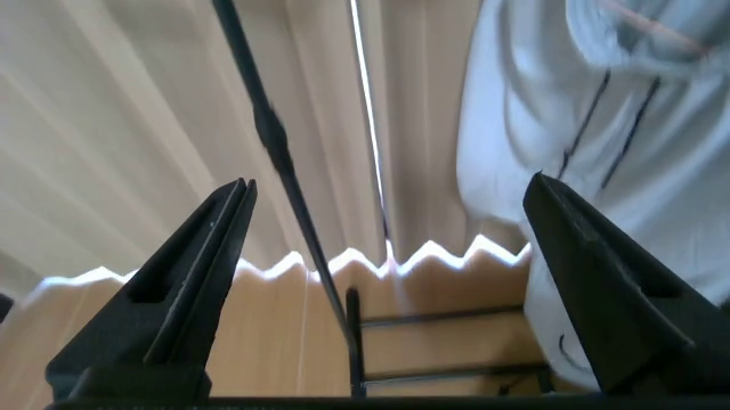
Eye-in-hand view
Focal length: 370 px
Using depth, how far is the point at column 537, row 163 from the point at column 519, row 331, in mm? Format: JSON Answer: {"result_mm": 629}
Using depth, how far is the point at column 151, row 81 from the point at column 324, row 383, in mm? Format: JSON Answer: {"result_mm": 837}
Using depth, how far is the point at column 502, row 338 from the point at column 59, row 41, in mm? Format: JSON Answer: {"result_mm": 1149}
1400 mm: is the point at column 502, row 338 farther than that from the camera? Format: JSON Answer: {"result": false}
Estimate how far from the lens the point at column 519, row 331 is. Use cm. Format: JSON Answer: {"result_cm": 100.5}
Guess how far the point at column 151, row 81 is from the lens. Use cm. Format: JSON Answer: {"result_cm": 63.7}
